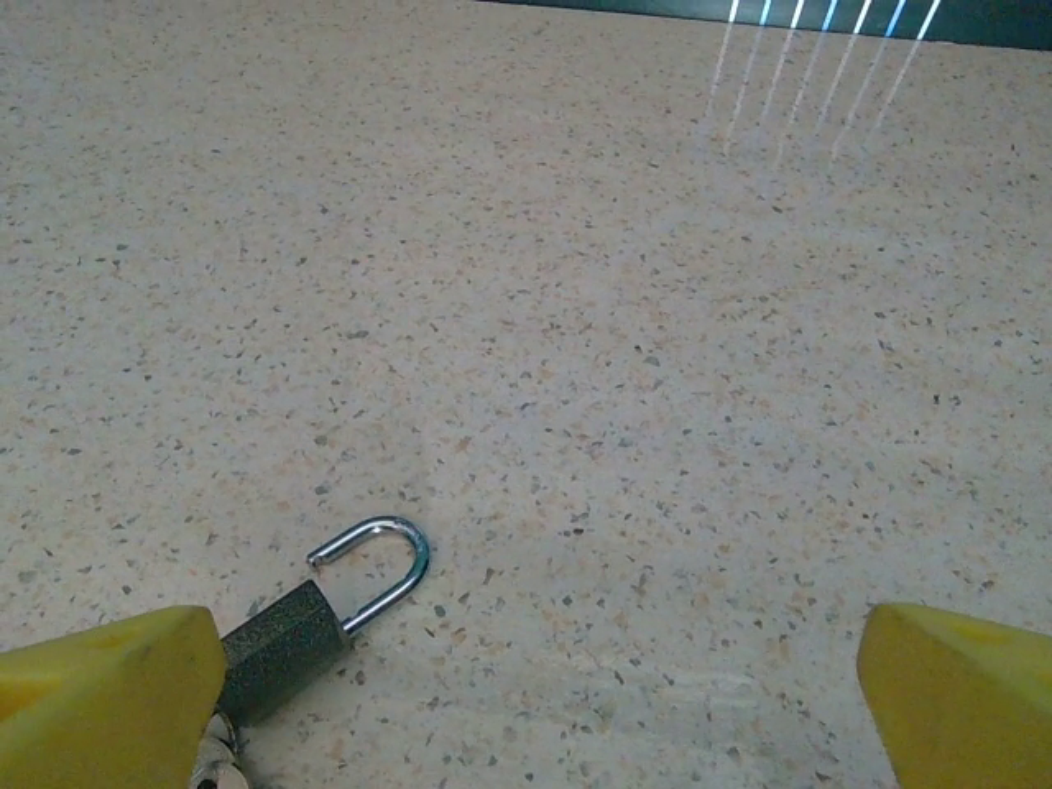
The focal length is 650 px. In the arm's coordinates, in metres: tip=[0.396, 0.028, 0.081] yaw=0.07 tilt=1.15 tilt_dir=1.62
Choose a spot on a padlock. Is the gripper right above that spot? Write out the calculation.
Padlock: at (298, 636)
Going straight down, the gripper lands at: (524, 744)
Error right in the image ≈ -0.051 m
Error up in the image ≈ 0.019 m
Image right, in the arm's axes = (cos(yaw), sin(yaw)) = (cos(0.07), sin(0.07)) = (0.998, 0.070)
Image up, in the arm's axes = (-sin(yaw), cos(yaw)) = (-0.070, 0.998)
Move = error right × image right + error up × image up = -0.051 × (0.998, 0.070) + 0.019 × (-0.070, 0.998) = (-0.052, 0.015) m
New position = tip + move = (0.396, 0.028) + (-0.052, 0.015) = (0.344, 0.043) m
Distance to move = √((-0.052)² + 0.015²) = 0.054 m
Lined up (within 0.02 m)? 0.054 ≥ 0.02, so no
